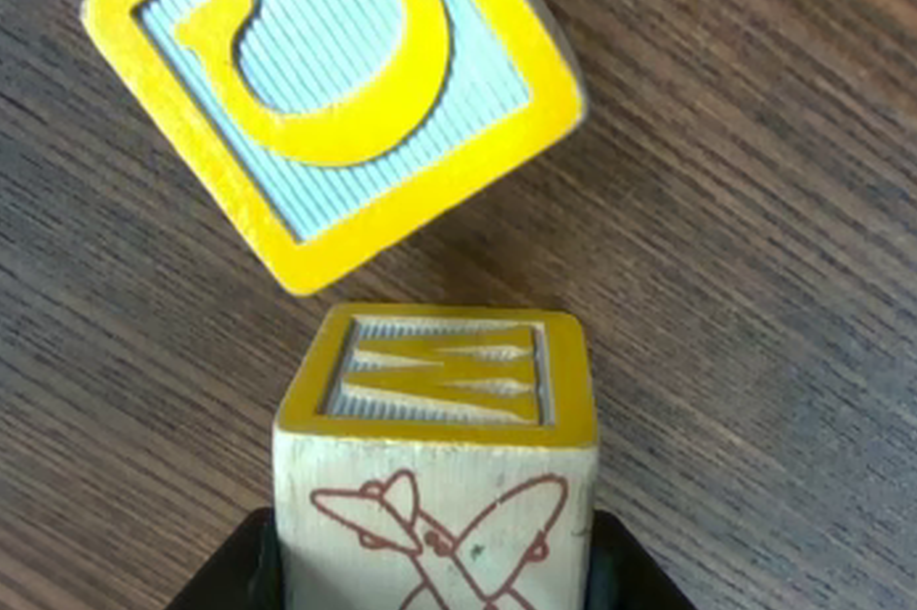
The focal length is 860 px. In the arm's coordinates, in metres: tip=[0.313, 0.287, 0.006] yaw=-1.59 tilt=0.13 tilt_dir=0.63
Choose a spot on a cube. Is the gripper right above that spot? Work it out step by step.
Cube: at (434, 426)
Going straight down, the gripper lands at: (433, 552)
Error right in the picture ≈ 0.001 m
Error up in the picture ≈ 0.022 m
Picture right, in the arm's axes = (cos(yaw), sin(yaw)) = (cos(-1.59), sin(-1.59)) = (-0.019, -1.000)
Picture up, in the arm's axes = (-sin(yaw), cos(yaw)) = (1.000, -0.019)
Move = error right × picture right + error up × picture up = 0.001 × (-0.019, -1.000) + 0.022 × (1.000, -0.019) = (0.022, -0.001) m
Target = tip + move = (0.313, 0.287) + (0.022, -0.001) = (0.335, 0.286) m
Length of the move = √(0.022² + (-0.001)²) = 0.022 m
Lined up (within 0.02 m)? 0.022 ≥ 0.02, so no
